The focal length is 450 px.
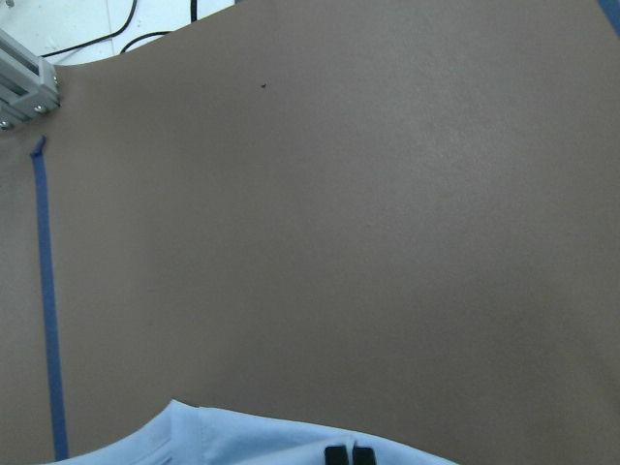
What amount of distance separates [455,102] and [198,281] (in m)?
0.195

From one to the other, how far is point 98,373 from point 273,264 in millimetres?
133

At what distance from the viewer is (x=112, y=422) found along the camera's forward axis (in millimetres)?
273

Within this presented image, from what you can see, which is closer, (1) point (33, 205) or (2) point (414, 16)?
(2) point (414, 16)

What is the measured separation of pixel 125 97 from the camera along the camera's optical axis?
34.0 cm

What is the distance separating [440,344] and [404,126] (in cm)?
13.2

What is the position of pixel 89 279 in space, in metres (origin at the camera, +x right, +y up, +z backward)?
(-0.151, -0.033, -0.305)

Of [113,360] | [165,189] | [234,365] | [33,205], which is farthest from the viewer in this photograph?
[33,205]

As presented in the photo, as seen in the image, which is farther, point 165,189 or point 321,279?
point 165,189

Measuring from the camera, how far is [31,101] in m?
0.337

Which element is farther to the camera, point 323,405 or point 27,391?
point 27,391

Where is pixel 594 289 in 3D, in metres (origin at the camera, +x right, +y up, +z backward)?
(0.144, -0.030, -0.227)

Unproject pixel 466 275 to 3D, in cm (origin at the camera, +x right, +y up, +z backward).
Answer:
(8.5, -2.4, -24.5)

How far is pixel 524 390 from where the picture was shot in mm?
223

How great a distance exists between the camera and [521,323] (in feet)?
0.760

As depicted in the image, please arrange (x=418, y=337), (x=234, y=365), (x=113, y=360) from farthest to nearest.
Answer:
(x=113, y=360), (x=234, y=365), (x=418, y=337)

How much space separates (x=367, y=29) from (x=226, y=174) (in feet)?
0.450

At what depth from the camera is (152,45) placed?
347mm

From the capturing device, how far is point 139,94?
0.337m

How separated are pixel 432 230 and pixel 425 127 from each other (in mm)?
65

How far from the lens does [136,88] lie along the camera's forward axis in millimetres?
340

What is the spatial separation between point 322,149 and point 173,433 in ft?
0.633

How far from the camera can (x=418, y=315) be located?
0.806 feet
